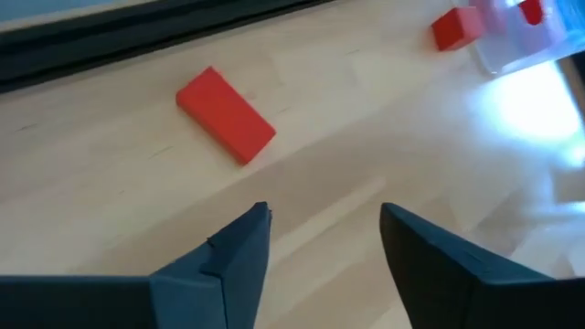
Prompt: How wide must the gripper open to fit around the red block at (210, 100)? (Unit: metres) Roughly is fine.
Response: About 0.03 metres.

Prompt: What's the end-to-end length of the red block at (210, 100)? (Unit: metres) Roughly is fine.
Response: About 0.06 metres.

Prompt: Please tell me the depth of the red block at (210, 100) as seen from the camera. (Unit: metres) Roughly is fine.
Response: About 0.18 metres.

